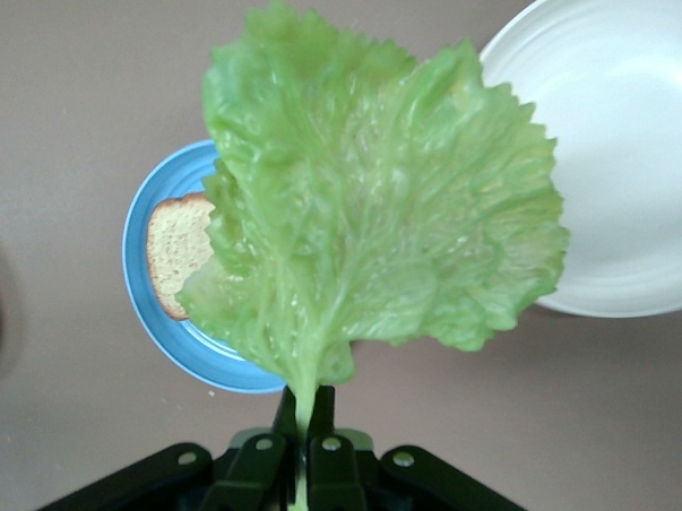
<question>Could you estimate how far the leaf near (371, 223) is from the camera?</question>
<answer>Approximately 12.1 centimetres.</answer>
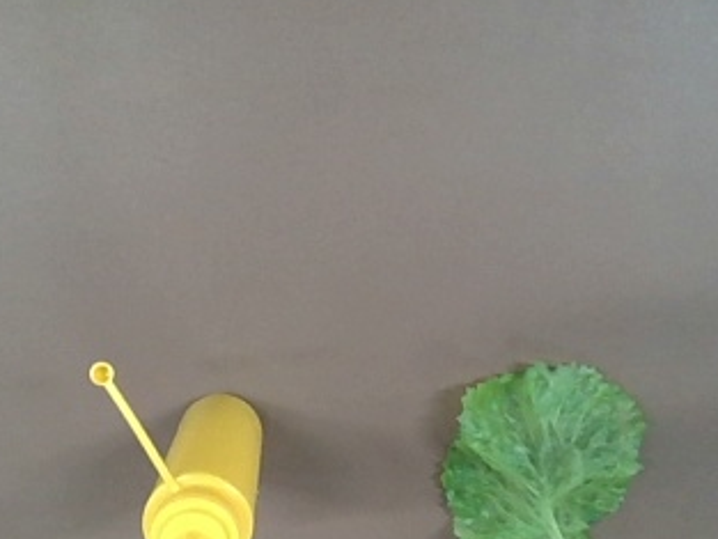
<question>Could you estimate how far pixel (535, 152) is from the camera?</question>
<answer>Approximately 50.2 centimetres.</answer>
